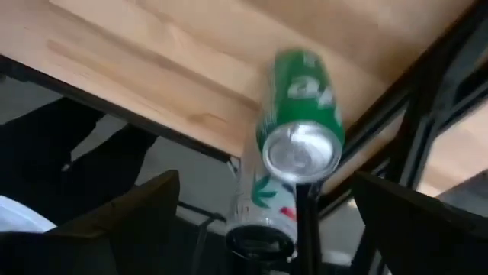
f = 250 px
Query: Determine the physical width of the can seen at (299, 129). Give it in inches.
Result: Looks like 2.5 inches.
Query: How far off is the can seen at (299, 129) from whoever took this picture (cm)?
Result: 16.4 centimeters, roughly.
